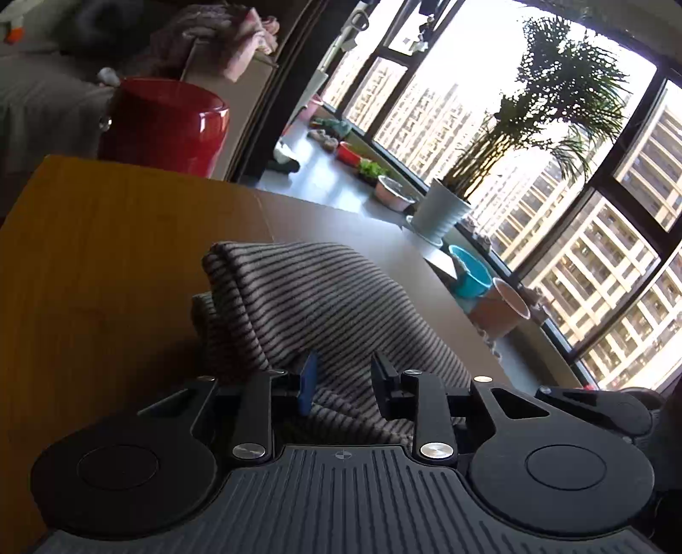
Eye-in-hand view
**Question:** How far off is the surface at 414,29 from whoever took this picture?
**Answer:** 8.0 feet

**Question:** Estimate how far from the lens the surface at 228,470 is.
**Answer:** 0.2 feet

**Question:** Using depth, how far is the surface at 328,53 from the surface at 291,396?
**Answer:** 5.1 feet

**Question:** Relative to the camera, is the surface at 456,349 nearer than the surface at 563,293?
**Answer:** yes

**Question:** So is the surface at 328,53 further from the camera than 6 feet, would you say?
**Answer:** no

**Question:** How far from the camera would you say the surface at 291,396 is?
**Answer:** 0.3 feet

**Question:** Can you tell how far the surface at 475,102 is from the camera?
**Answer:** 7.0 feet

